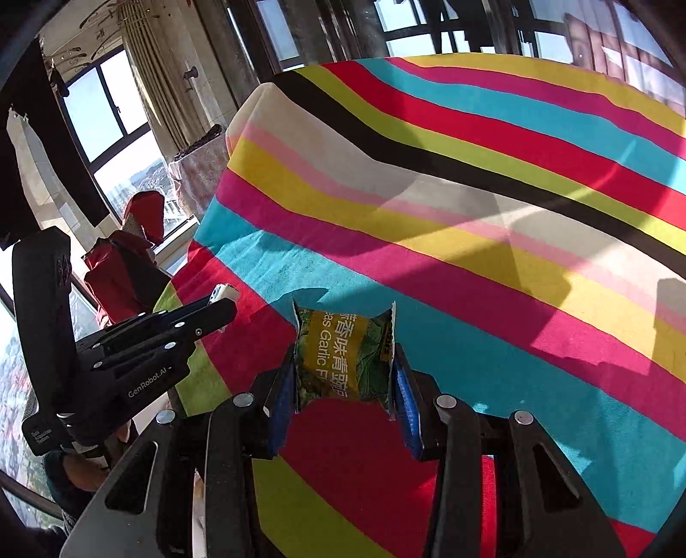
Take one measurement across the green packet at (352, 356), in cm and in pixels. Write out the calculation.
Actual size ≈ 4.1 cm
Opposite edges: (294, 355), (393, 357)
Apparent size = sqrt((393 - 294)^2 + (357 - 355)^2) = 99 px
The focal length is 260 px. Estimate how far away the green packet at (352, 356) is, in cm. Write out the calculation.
Distance = focal length * actual size / apparent size = 260 * 4.1 / 99 = 10.8 cm
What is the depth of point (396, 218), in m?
0.249
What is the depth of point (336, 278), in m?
0.211
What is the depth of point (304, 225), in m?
0.287
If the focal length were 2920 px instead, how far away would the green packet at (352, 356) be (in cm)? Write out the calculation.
Distance = focal length * actual size / apparent size = 2920 * 4.1 / 99 = 120.9 cm
